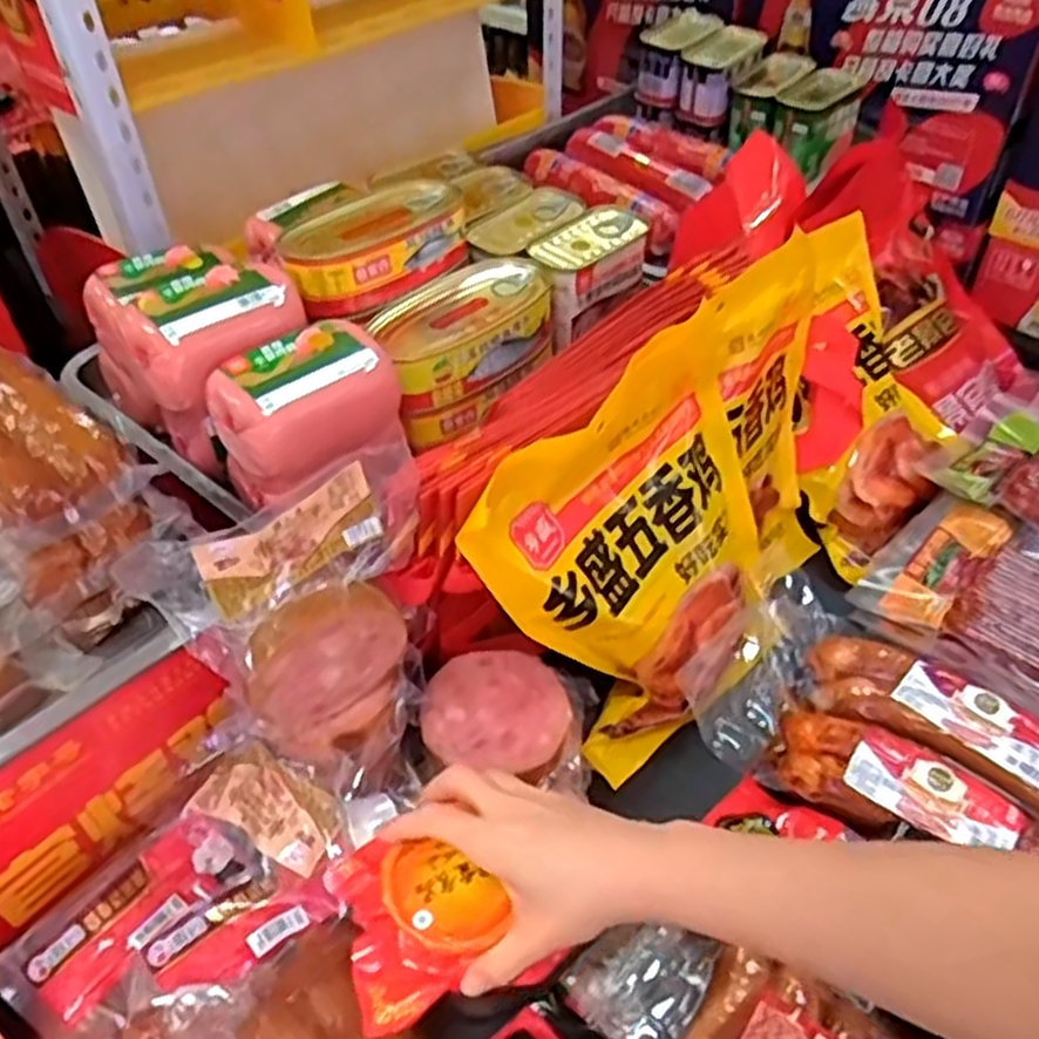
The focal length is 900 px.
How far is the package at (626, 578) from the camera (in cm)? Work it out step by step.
Opposite edges: (510, 455), (680, 727)
Physical span: about 21.7 cm
Span in pixels = sqrt((680 - 510)^2 + (727 - 455)^2) = 321 px
Distance = focal length * physical span / span in pixels = 900 * 21.7 / 321 = 60.8 cm
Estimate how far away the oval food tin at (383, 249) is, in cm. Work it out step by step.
Opposite edges: (291, 278), (463, 201)
Physical span: about 12.8 cm
Span in pixels = sqrt((463 - 291)^2 + (278 - 201)^2) = 188 px
Distance = focal length * physical span / span in pixels = 900 * 12.8 / 188 = 61.3 cm
